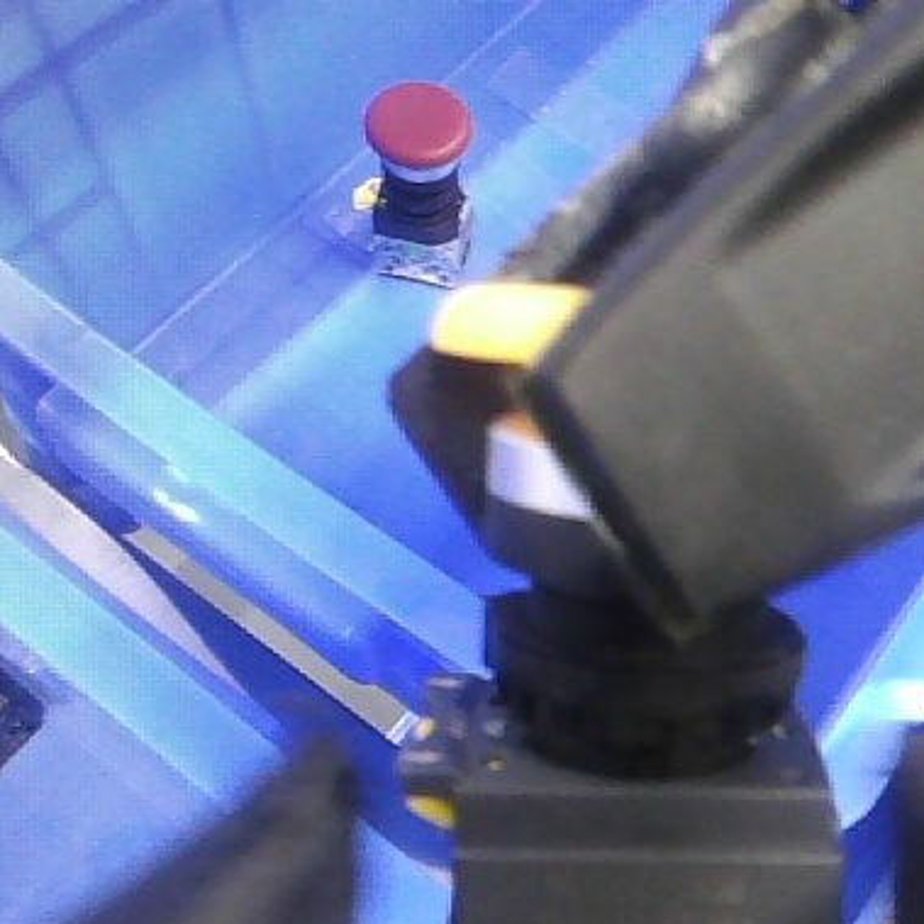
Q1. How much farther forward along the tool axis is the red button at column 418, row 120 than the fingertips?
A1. 35.3 cm

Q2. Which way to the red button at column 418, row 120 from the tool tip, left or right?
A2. left

